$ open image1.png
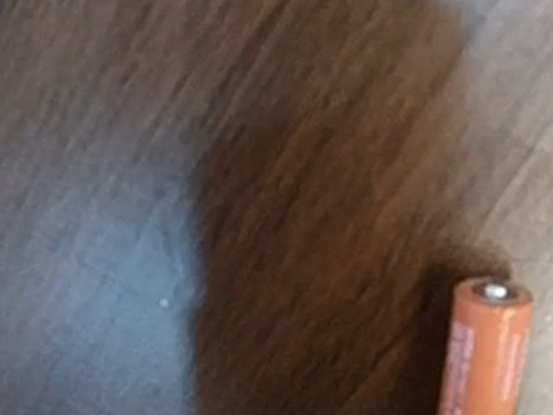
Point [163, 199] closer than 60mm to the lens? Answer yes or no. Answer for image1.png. No.
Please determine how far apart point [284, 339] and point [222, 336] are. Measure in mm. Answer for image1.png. 9mm.
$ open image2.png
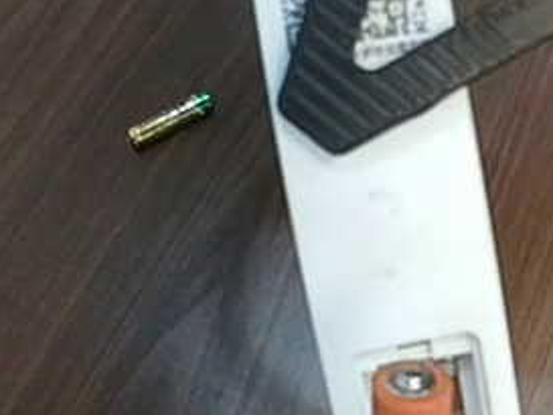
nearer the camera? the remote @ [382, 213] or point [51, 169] The remote @ [382, 213].
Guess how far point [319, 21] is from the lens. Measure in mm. 110mm.
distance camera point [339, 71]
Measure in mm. 111mm.
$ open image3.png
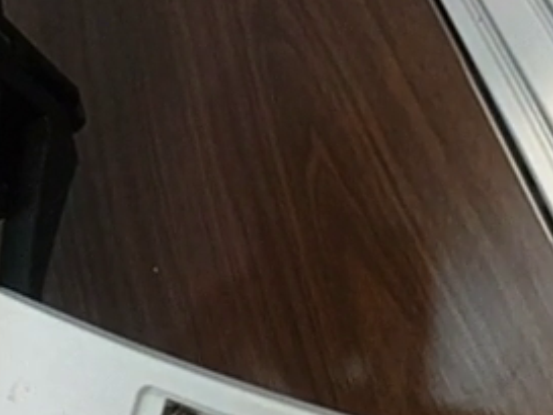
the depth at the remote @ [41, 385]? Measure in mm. 136mm.
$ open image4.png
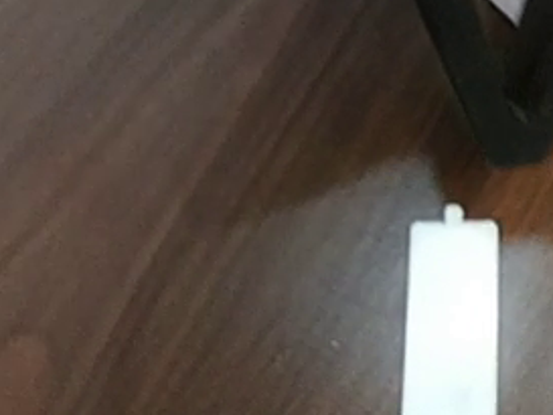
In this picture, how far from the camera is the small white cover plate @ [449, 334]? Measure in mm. 172mm.
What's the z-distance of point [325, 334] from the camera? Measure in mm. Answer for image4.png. 184mm.
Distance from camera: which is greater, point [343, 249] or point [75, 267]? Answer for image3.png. Point [75, 267].
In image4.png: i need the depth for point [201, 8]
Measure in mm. 244mm.
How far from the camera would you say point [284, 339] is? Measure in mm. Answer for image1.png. 94mm.
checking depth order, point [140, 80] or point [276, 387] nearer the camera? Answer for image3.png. Point [276, 387].
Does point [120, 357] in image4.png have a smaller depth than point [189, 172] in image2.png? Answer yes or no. Yes.
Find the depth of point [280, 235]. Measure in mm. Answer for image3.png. 341mm.
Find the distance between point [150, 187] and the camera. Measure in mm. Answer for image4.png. 220mm.
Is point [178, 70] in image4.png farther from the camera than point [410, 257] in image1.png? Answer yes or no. Yes.
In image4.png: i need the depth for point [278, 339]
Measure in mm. 188mm.
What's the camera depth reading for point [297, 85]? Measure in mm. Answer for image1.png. 84mm.
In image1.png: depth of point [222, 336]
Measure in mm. 95mm.
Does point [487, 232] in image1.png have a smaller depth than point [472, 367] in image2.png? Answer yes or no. Yes.
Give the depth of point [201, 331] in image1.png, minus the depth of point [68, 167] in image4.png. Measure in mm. -141mm.
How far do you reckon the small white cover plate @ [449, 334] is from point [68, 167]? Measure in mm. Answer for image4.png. 142mm.
